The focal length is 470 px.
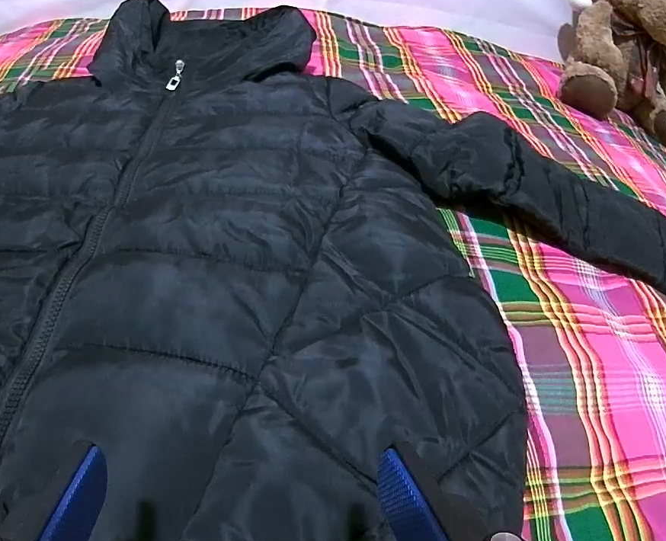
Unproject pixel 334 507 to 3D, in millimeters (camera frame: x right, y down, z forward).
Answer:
(4, 92, 167)

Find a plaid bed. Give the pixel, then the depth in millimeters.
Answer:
(625, 353), 305 millimeters

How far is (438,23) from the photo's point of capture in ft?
2.922

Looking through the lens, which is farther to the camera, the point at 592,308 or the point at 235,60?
the point at 235,60

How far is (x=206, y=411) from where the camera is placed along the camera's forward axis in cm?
18.7

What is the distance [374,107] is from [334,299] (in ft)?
0.935

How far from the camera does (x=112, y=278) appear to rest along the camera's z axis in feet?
0.774

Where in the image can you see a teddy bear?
[632,40]

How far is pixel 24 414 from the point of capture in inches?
6.45

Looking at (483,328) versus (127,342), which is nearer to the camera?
(127,342)

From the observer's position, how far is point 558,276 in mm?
369

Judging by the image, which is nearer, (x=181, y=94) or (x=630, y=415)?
(x=630, y=415)

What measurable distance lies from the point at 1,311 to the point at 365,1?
0.909m

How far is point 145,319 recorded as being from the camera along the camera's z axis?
0.712 feet

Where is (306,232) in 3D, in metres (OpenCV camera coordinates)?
(-0.016, -0.024, 0.298)

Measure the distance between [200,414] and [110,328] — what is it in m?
0.067

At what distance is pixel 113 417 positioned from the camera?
0.173 m

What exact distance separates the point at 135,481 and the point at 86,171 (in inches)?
10.75

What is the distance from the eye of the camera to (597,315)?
0.333 meters
